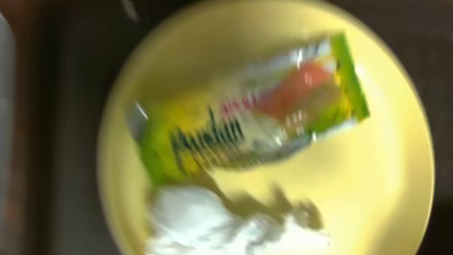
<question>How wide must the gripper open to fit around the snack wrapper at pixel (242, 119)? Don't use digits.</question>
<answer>Fifty-three millimetres</answer>
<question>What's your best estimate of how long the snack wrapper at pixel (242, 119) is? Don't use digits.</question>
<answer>One hundred twenty-nine millimetres</answer>
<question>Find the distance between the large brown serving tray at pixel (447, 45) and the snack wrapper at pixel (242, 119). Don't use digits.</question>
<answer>One hundred sixty millimetres</answer>
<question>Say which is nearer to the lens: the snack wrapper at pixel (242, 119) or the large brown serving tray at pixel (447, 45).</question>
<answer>The snack wrapper</answer>
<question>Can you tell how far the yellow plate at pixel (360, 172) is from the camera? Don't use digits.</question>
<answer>Two hundred fifty-three millimetres</answer>
